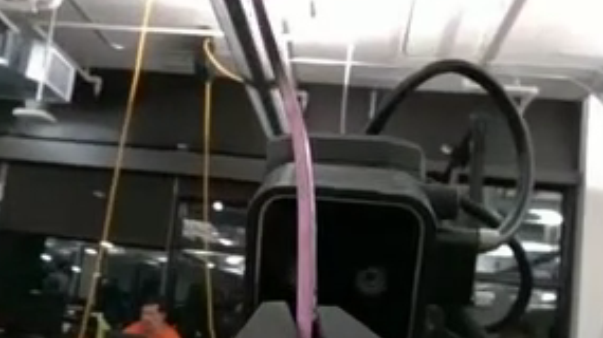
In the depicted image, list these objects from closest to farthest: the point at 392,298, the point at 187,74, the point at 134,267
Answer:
the point at 392,298 < the point at 134,267 < the point at 187,74

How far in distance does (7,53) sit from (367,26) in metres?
2.220

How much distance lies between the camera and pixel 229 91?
492.9 centimetres

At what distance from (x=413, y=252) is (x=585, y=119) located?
4.964 meters

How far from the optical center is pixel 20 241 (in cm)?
449.0

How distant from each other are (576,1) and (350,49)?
53.27 inches

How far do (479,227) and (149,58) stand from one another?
4829mm

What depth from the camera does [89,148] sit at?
185.56 inches

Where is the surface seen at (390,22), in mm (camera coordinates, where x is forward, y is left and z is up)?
(4277, -522, 880)

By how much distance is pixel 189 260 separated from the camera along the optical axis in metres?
4.539

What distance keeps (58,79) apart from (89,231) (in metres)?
1.072

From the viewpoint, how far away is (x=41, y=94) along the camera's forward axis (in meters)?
4.549

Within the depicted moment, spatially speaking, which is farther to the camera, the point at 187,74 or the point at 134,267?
the point at 187,74

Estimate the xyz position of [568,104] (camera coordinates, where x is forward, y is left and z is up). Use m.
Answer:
(4.982, -1.835, 0.438)

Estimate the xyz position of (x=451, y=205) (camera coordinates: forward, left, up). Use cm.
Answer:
(18.1, -3.8, -1.0)

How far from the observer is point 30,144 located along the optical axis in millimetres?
4689

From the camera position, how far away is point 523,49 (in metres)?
4.475

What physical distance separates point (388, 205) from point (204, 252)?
4.484m

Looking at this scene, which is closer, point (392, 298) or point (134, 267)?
point (392, 298)

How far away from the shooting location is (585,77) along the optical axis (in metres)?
4.614

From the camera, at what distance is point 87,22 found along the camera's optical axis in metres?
4.428

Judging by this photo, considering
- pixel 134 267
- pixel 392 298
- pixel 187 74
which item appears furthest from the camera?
pixel 187 74
